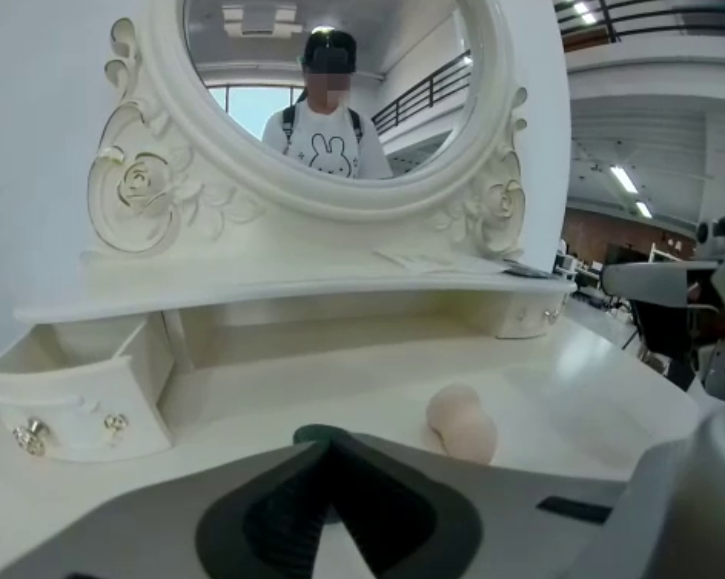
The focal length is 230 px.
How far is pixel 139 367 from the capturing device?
104mm

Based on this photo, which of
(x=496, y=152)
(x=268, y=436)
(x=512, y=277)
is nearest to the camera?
(x=268, y=436)

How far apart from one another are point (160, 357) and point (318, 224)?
0.223m

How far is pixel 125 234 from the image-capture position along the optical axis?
0.186 metres

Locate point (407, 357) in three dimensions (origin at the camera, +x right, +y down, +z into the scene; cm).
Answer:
(5.2, 7.5, 25.4)

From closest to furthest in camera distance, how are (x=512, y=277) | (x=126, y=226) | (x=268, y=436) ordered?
(x=268, y=436), (x=126, y=226), (x=512, y=277)

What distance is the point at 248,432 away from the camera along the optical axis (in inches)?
5.20

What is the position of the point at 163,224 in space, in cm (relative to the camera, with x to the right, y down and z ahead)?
(-22.2, -8.2, 20.6)

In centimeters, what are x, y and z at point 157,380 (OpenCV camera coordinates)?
(-15.6, 6.7, 12.7)

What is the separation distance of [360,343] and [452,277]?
0.127 metres

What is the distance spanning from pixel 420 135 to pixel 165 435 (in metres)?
5.834

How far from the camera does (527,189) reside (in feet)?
1.576

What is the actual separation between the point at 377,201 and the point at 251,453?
0.954ft

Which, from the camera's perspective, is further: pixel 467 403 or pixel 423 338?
pixel 423 338

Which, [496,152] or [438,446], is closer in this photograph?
[438,446]

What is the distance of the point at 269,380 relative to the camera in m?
0.189

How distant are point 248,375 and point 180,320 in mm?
80

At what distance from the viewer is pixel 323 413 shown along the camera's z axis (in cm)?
16.2

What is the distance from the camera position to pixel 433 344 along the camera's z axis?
0.939ft

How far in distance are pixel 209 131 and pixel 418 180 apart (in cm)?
25.5

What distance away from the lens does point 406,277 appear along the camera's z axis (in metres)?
0.222

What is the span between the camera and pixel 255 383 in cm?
18.2

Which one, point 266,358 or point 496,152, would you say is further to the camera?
point 496,152
